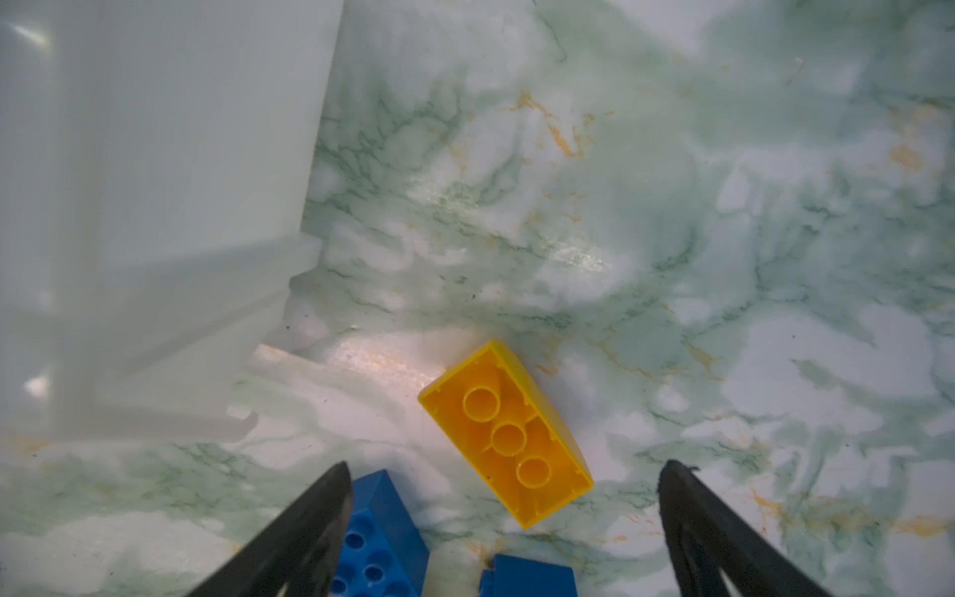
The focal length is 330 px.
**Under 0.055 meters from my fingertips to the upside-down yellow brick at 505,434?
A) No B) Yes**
B

